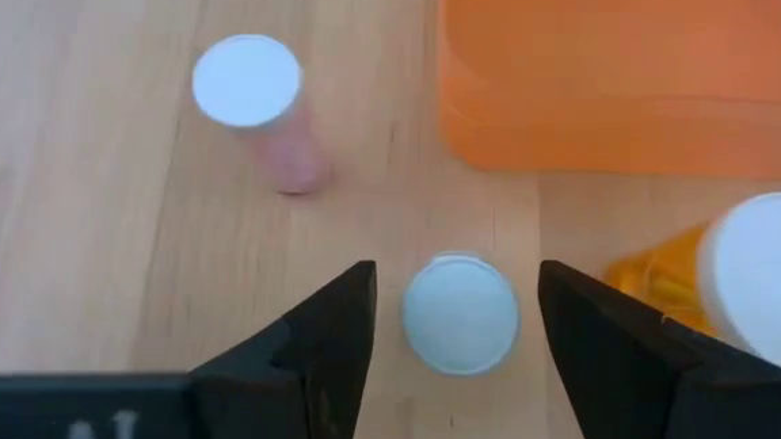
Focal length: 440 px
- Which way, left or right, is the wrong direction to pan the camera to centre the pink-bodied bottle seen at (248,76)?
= right
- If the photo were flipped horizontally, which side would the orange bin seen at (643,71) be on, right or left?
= left
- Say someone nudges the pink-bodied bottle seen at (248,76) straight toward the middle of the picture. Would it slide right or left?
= right
